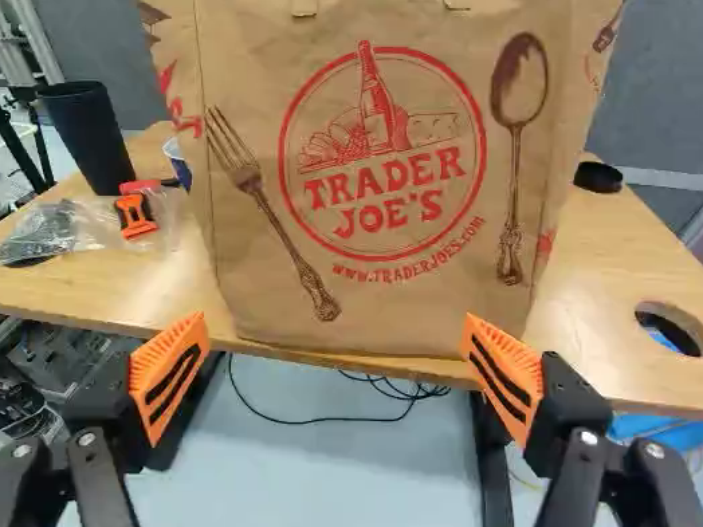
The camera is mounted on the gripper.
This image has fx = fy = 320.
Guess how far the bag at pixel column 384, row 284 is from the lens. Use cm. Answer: ~29.8 cm
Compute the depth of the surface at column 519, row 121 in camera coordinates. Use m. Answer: ~0.243 m
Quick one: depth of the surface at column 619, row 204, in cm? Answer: ~56.4 cm
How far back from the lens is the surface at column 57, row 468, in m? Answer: ~0.098 m
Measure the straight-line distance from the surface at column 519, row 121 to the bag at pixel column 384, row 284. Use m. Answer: ~0.167 m
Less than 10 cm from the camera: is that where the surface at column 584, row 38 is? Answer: no
